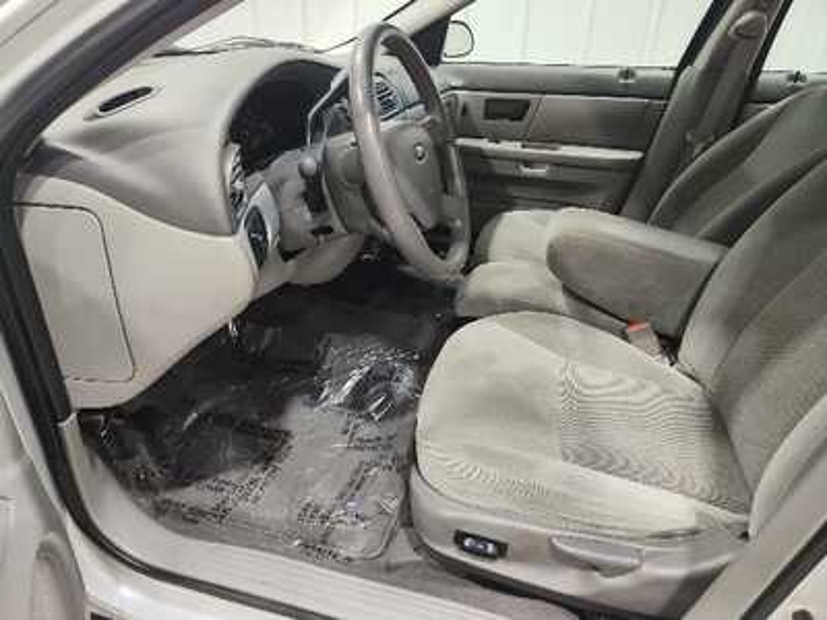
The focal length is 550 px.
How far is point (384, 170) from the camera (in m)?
0.794
